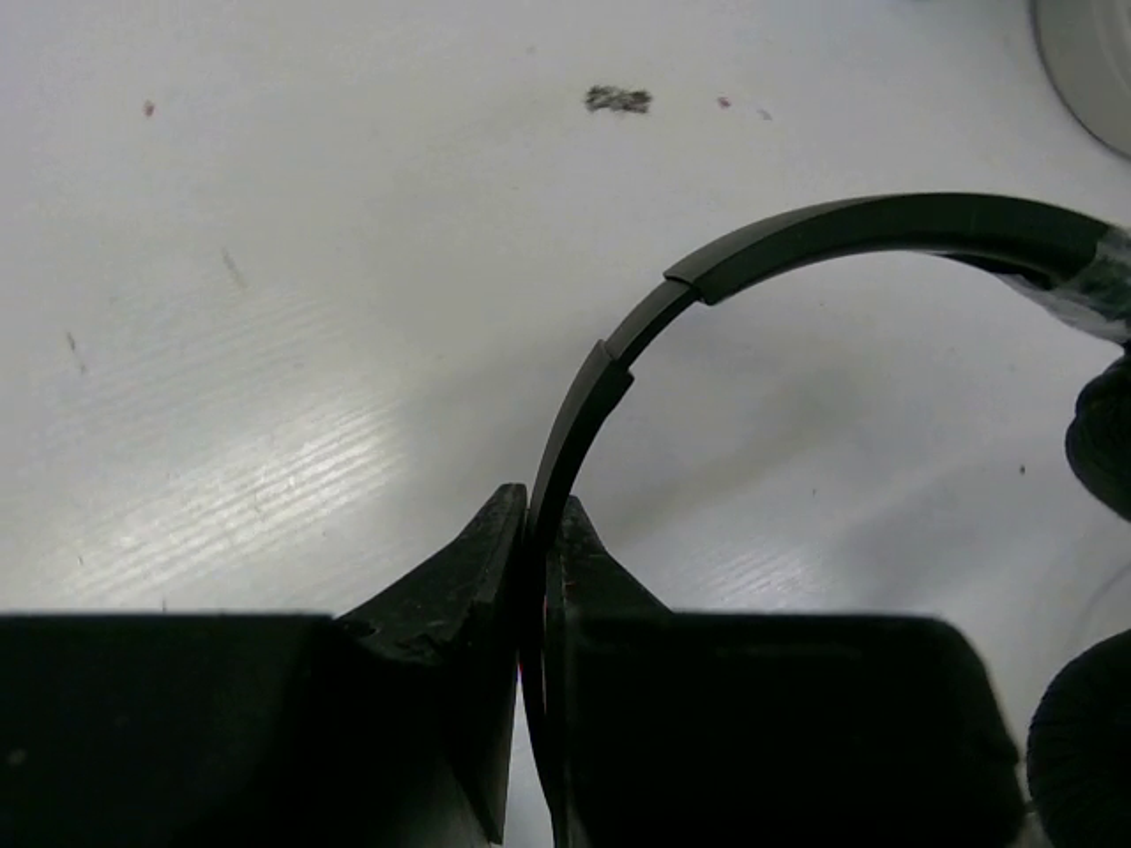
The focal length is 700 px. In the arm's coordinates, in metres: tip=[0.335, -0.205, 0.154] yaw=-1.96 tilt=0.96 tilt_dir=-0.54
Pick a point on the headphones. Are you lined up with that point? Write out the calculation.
Headphones: at (1062, 257)
Going straight down, the gripper lands at: (478, 491)
Gap right in the image ~ 0.068 m
Gap up in the image ~ 0.040 m
Image right, in the arm's axes = (cos(yaw), sin(yaw)) = (cos(-1.96), sin(-1.96)) = (-0.379, -0.925)
Image up, in the arm's axes = (-sin(yaw), cos(yaw)) = (0.925, -0.379)
Move = gap right * image right + gap up * image up = 0.068 * (-0.379, -0.925) + 0.040 * (0.925, -0.379) = (0.011, -0.078) m
Target = tip + move = (0.335, -0.205) + (0.011, -0.078) = (0.346, -0.283) m
Length of the move = sqrt(0.011**2 + (-0.078)**2) = 0.079 m
Lined up (within 0.02 m)? 0.079 >= 0.02, so no
